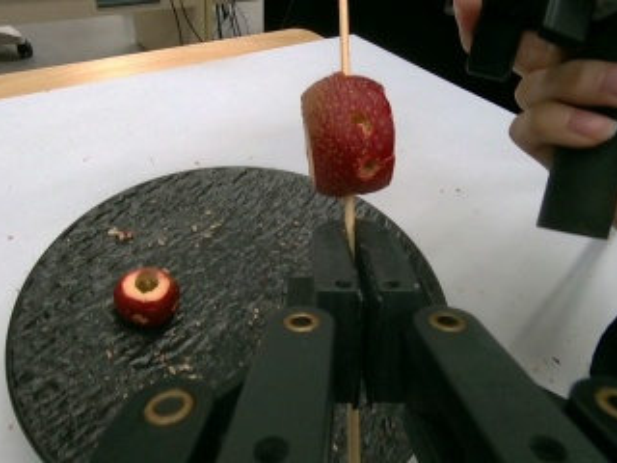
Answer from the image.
Along the viewing direction, how far away is point [51, 269]?
Answer:
around 205 mm
Say the depth of point [322, 209].
Answer:
around 275 mm
What margin of depth does point [317, 222] have over point [126, 332]?
Answer:
around 73 mm
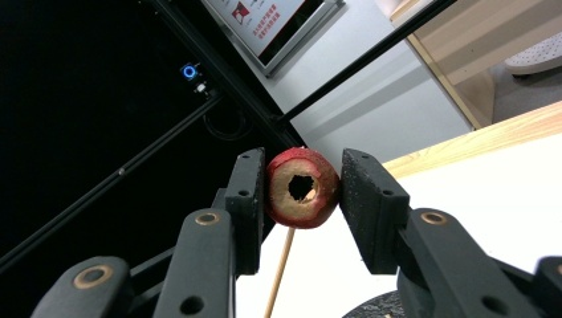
Along the viewing direction, how far away is point [426, 110]?
Answer:
around 1443 mm
Say the depth of point [354, 105].
Answer:
around 1640 mm
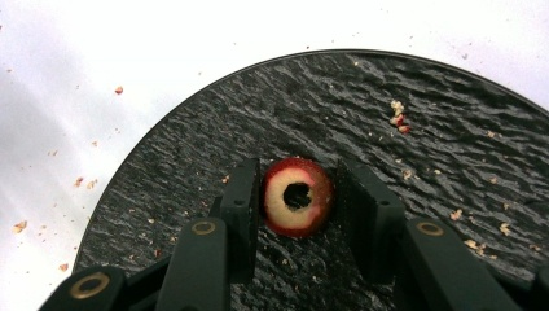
Along the viewing direction, how far away is point [216, 83]?
Answer:
around 117 mm
Say the depth of point [363, 109].
Answer:
around 110 mm
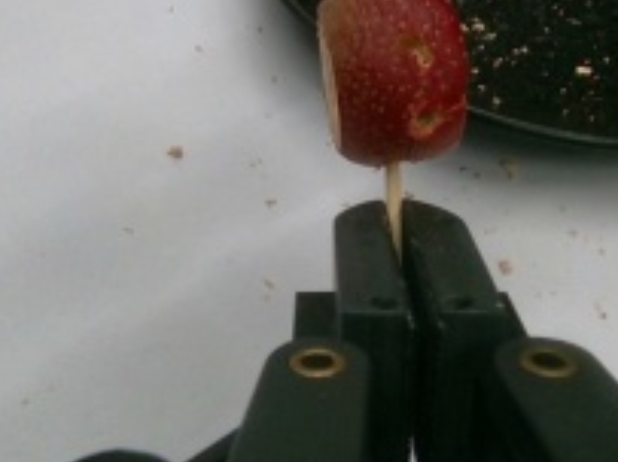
Along the viewing direction, how far away is point [190, 317]?
Answer:
around 159 mm
Say the depth of point [284, 275].
Answer:
around 167 mm
